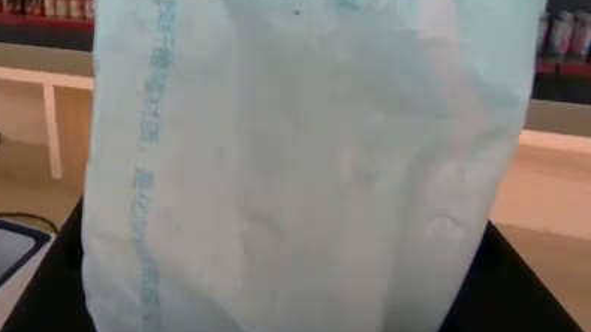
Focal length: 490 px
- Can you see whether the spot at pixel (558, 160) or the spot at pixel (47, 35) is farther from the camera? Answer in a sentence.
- It would be the spot at pixel (47, 35).
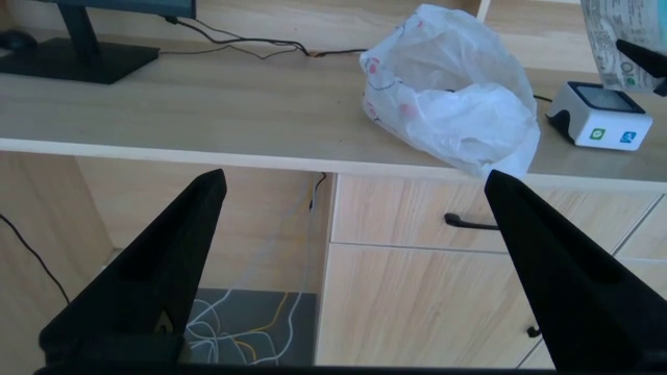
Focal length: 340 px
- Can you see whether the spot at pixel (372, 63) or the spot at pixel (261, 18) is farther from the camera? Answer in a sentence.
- It would be the spot at pixel (261, 18).
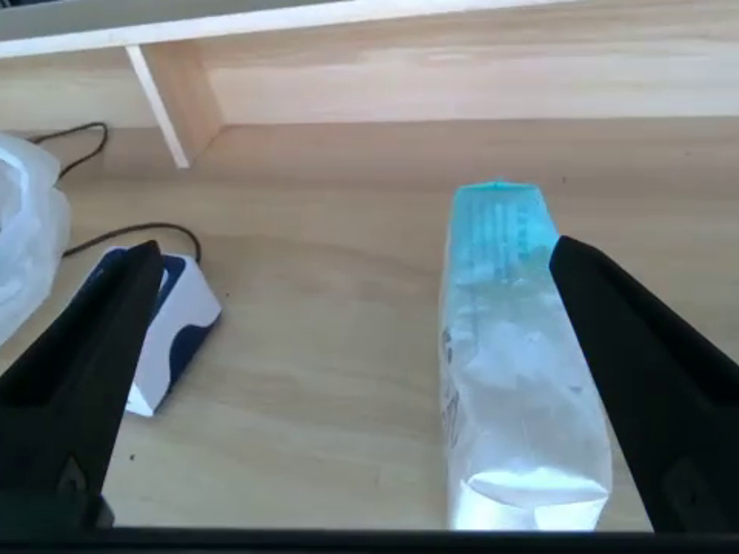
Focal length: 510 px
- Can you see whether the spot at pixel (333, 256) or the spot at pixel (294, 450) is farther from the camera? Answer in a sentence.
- It would be the spot at pixel (333, 256).
